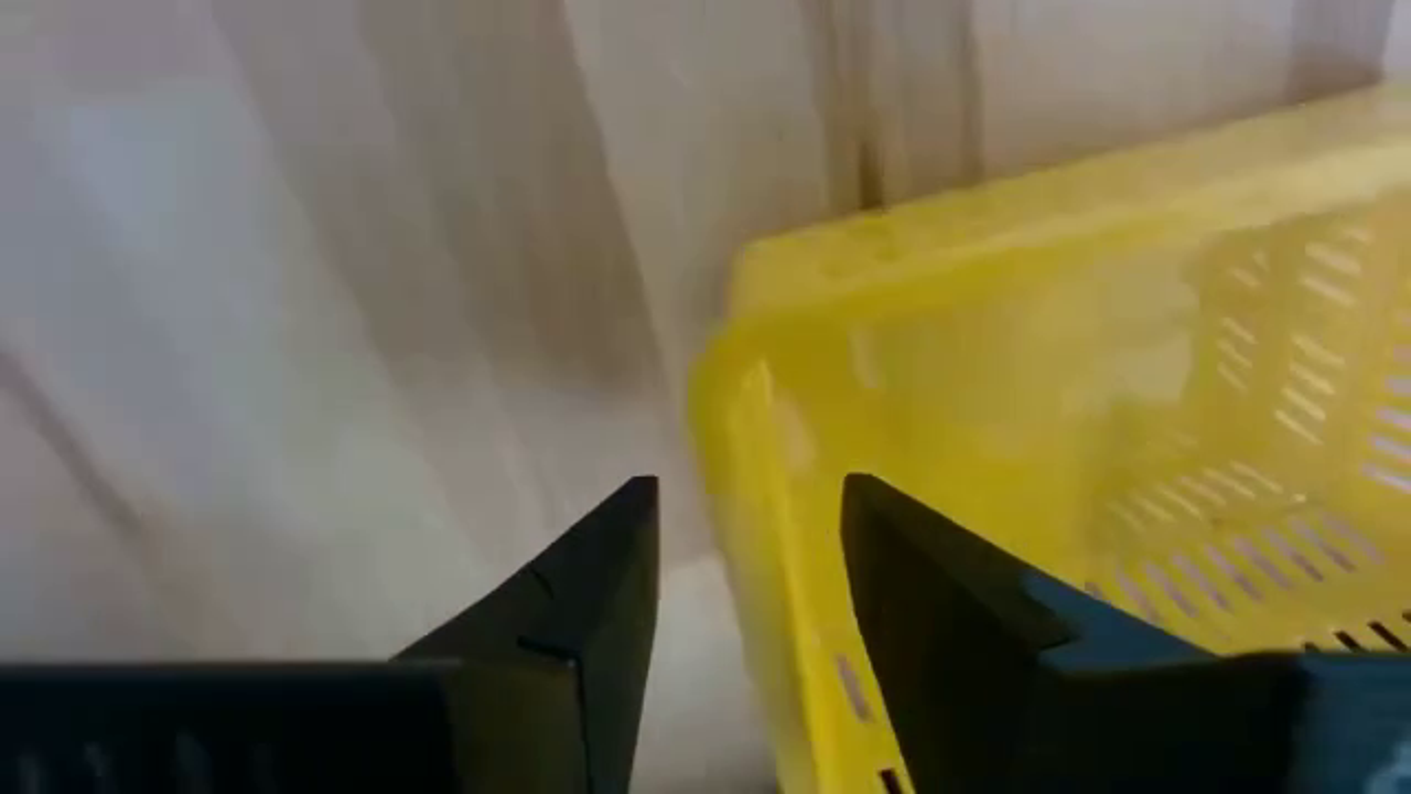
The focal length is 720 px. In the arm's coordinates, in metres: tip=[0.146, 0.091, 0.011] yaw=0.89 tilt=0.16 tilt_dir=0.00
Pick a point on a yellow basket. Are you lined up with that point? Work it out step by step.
Yellow basket: at (1090, 345)
Where the gripper would land: (742, 404)
Offset right in the picture: about 0.066 m
Offset up in the picture: about 0.012 m
Picture right, in the arm's axes = (cos(yaw), sin(yaw)) = (cos(0.89), sin(0.89)) = (0.629, 0.777)
Picture up, in the arm's axes = (-sin(yaw), cos(yaw)) = (-0.777, 0.629)
Move = offset right * picture right + offset up * picture up = 0.066 * (0.629, 0.777) + 0.012 * (-0.777, 0.629) = (0.032, 0.059) m
Goal = tip + move = (0.146, 0.091) + (0.032, 0.059) = (0.178, 0.150) m
Length of the move = sqrt(0.032^2 + 0.059^2) = 0.067 m
Lined up (within 0.02 m)? 0.067 >= 0.02, so no
